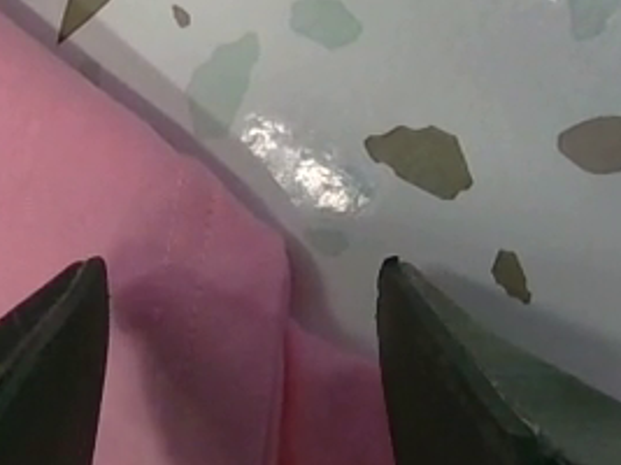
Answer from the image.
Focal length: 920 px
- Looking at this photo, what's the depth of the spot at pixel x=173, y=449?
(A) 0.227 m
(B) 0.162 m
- B
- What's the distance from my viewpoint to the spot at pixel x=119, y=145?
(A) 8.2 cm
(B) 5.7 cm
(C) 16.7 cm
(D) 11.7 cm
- C
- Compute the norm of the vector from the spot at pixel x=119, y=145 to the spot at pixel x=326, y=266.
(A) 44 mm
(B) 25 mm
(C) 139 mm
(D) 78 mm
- A
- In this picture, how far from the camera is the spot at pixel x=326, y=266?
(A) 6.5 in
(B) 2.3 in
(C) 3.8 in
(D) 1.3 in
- A
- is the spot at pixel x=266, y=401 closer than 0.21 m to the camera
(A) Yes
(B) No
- A
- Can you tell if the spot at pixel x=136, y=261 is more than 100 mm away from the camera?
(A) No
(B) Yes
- B
